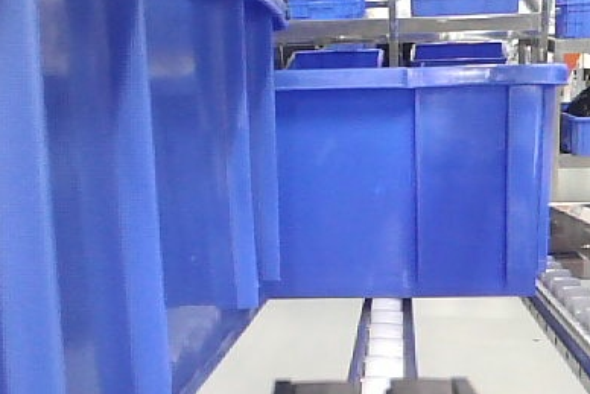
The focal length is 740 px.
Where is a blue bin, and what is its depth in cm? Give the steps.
Location: (417, 168)
Edge pixels: (418, 69), (418, 295)
Size in the image = 295 - 69 = 226 px
True size ~ 17.2 cm
Depth = focal length * true size / size in the image = 740 * 17.2 / 226 = 56.3 cm
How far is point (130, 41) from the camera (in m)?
0.221
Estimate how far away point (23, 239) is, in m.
0.168
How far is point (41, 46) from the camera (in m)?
0.189
